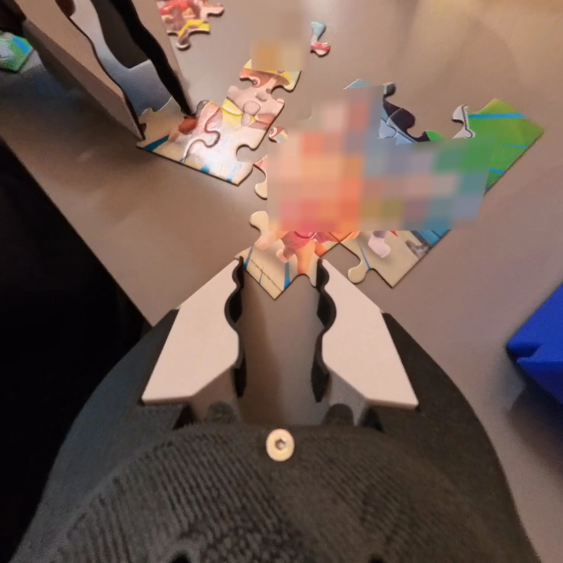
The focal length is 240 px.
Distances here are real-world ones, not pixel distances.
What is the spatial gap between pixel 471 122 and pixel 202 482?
0.864ft

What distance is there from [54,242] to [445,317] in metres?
0.27

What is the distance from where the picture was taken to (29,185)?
0.591ft

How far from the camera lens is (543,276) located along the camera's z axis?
0.15 meters

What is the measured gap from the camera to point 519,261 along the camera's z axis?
0.15 metres

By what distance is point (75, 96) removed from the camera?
0.20m

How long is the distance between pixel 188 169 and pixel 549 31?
32.4 centimetres

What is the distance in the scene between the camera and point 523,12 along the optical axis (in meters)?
0.21

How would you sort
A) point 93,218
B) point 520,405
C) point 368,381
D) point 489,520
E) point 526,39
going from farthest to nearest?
point 526,39, point 93,218, point 520,405, point 368,381, point 489,520

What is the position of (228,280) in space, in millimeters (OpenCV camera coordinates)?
(-25, -1, 110)

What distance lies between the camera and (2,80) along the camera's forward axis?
0.20 meters

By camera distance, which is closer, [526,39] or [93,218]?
[93,218]

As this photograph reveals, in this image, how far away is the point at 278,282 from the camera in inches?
6.06

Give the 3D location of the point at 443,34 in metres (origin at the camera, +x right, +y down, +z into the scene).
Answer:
(0.139, -0.212, 0.203)

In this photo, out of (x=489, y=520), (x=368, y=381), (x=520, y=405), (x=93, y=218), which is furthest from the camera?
(x=93, y=218)

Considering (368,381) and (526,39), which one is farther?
(526,39)

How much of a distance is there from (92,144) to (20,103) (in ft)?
0.26

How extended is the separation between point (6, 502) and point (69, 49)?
272mm

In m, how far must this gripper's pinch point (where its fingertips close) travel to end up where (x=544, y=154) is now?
0.21

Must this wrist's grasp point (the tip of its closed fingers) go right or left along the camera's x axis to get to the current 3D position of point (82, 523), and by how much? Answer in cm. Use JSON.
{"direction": "left", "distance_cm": 3.4}

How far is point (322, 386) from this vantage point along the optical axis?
0.08 meters

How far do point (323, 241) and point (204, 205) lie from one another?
88mm

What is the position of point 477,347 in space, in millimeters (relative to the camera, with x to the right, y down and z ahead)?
(117, 39, 141)

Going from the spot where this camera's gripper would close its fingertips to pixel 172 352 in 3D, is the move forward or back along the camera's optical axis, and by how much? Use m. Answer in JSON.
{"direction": "back", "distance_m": 0.078}

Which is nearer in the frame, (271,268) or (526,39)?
(271,268)

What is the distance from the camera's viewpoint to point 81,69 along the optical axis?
135 millimetres

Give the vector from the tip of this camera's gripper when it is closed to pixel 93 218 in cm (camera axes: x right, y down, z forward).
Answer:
(-13.4, -3.1, 1.6)
